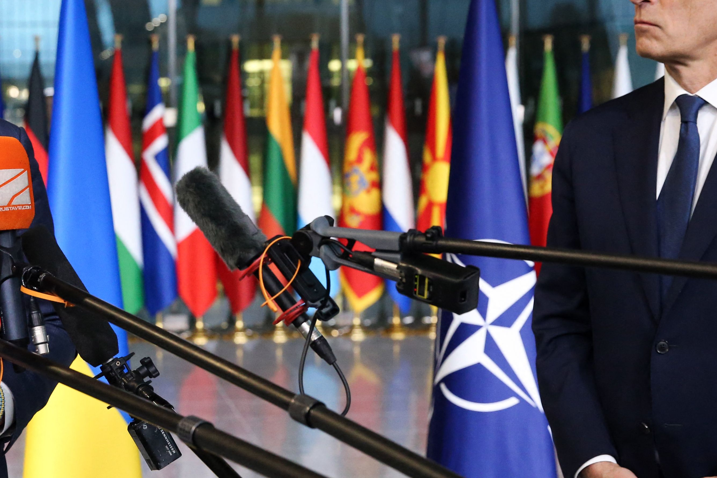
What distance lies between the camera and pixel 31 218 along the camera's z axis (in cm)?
101

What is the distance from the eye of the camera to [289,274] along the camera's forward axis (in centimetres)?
99

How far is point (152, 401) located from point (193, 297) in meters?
6.00

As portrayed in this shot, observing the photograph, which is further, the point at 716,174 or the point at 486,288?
the point at 486,288

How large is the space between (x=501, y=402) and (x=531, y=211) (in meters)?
4.92

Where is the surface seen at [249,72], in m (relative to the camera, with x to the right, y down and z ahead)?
(-0.85, -1.30, 8.16)

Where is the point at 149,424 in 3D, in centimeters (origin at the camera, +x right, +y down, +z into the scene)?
(-21, 18, 105)

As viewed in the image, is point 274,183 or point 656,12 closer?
point 656,12

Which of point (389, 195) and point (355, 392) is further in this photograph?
point (389, 195)

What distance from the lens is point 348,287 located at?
703 centimetres

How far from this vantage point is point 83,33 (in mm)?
2863

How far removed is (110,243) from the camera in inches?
107

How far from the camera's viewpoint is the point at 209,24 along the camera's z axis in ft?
26.2

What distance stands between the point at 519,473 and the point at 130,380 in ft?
5.73

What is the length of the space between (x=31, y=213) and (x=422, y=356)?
234 inches

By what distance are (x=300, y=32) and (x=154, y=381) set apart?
321 cm

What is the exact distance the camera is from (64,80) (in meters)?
2.76

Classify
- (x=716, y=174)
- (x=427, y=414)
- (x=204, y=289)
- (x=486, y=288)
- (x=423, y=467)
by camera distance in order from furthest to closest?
(x=204, y=289) > (x=427, y=414) > (x=486, y=288) > (x=716, y=174) > (x=423, y=467)

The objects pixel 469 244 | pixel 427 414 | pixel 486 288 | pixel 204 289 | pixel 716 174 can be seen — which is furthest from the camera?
pixel 204 289

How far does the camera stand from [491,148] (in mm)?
2757

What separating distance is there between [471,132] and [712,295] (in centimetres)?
123

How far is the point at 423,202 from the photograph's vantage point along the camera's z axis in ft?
24.5

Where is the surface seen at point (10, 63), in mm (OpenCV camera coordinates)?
(-2612, -1316, 7699)
